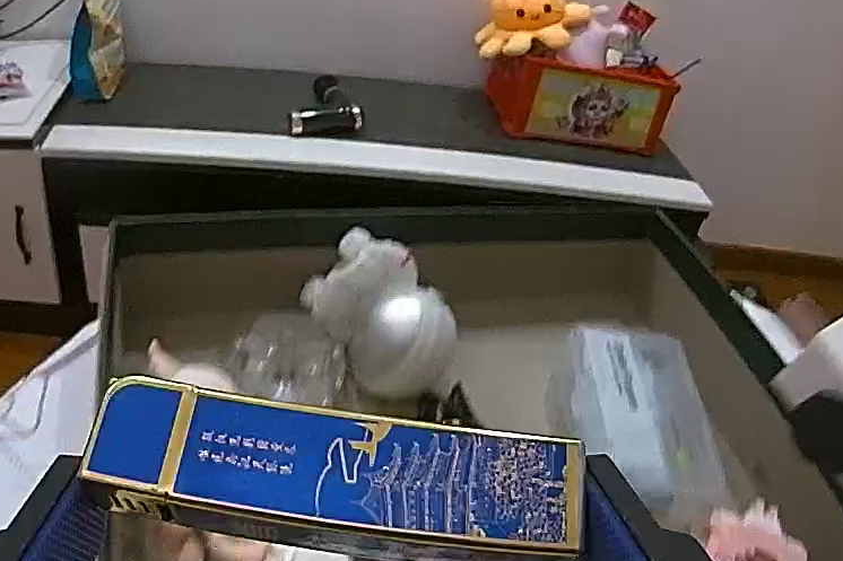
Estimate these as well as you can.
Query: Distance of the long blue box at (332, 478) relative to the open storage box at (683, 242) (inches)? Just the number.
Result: 11.5
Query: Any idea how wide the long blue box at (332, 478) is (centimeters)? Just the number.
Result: 2.1
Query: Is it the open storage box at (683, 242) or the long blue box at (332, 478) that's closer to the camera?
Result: long blue box
